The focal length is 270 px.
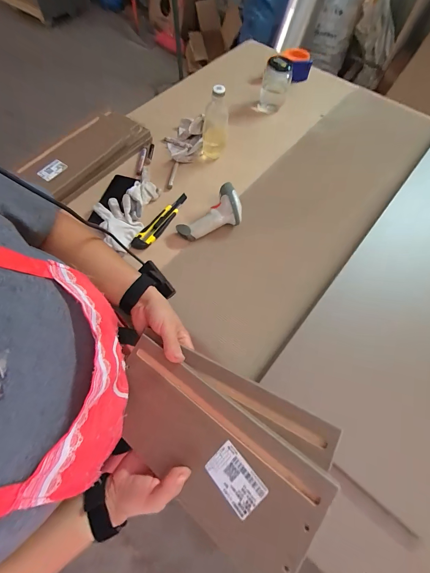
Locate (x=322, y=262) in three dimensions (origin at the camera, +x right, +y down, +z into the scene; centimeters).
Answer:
(23.9, -5.3, 60.5)

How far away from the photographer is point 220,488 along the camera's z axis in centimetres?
29.2

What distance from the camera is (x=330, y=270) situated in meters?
0.60

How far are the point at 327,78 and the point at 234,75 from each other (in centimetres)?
31.9

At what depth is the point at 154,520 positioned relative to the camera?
109.4cm

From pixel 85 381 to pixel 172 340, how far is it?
4.59 inches

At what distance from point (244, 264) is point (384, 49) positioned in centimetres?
230.6

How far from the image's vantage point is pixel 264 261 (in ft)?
2.06

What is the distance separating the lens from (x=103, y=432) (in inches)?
11.85

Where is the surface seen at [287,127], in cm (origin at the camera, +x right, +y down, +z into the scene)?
(22.6, -49.7, 83.3)

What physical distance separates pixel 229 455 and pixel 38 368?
214mm

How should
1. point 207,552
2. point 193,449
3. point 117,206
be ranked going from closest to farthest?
point 193,449 → point 117,206 → point 207,552

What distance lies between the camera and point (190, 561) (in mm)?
1025

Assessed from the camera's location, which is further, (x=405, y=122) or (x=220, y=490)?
(x=405, y=122)

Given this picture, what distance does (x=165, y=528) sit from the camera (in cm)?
107.7

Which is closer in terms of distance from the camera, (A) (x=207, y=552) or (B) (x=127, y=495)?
(B) (x=127, y=495)

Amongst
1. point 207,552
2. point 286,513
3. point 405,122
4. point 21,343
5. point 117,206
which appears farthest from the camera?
point 207,552

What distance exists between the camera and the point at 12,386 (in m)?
0.21

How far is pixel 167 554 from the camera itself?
3.397 feet

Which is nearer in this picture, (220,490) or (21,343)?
(21,343)

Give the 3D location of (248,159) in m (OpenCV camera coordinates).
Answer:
(0.098, -0.378, 0.791)

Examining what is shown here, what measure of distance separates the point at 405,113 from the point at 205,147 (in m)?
0.62

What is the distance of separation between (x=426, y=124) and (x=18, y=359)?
108.7 cm
